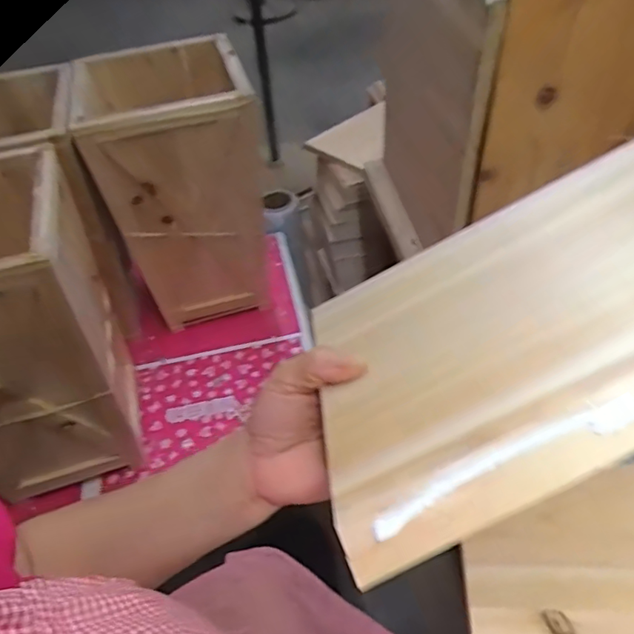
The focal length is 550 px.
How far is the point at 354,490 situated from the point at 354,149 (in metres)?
1.05

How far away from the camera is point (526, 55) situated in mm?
502

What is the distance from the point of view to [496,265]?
334mm

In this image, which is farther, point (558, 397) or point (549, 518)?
point (549, 518)

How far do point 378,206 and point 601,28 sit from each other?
60.0cm

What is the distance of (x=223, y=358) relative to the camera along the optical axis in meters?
1.00

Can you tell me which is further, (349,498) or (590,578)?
(590,578)

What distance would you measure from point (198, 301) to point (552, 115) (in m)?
0.68

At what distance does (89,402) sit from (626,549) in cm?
62.7

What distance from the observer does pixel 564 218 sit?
337mm

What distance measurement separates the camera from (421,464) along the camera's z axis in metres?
0.24

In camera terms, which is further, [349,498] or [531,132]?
[531,132]

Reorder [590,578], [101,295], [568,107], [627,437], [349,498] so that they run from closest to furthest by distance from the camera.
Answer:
[627,437], [349,498], [590,578], [568,107], [101,295]

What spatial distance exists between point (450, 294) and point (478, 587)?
26.6cm

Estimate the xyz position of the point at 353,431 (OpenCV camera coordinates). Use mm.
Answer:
(18, 58, 276)

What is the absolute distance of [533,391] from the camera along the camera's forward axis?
0.24 m

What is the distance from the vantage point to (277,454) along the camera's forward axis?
348 mm

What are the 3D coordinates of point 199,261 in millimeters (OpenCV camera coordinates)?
(-205, -98, 957)

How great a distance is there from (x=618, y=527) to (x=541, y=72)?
41.8 cm

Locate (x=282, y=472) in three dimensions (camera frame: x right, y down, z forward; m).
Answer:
(-0.022, 0.098, 0.346)

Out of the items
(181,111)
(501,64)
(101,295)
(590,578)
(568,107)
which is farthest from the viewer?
(101,295)

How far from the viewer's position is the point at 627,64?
0.54 metres

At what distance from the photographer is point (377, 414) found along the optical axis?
281 millimetres
